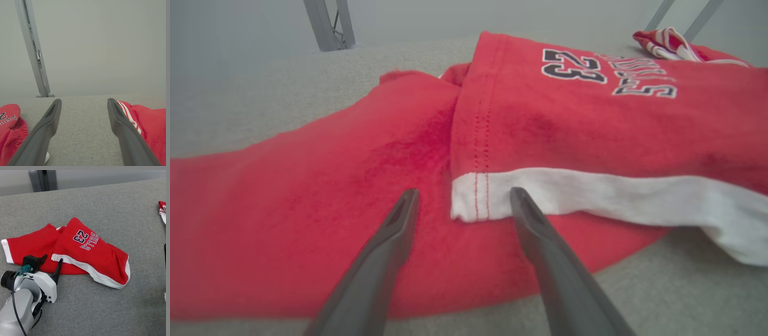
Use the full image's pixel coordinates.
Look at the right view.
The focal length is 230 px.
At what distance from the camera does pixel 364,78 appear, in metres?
About 0.181 m.
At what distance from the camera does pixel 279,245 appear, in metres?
About 0.090 m.
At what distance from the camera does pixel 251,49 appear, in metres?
About 0.383 m.
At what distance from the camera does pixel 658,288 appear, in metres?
About 0.117 m.
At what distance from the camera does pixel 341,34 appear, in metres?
About 0.446 m.
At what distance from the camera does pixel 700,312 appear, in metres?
About 0.115 m.
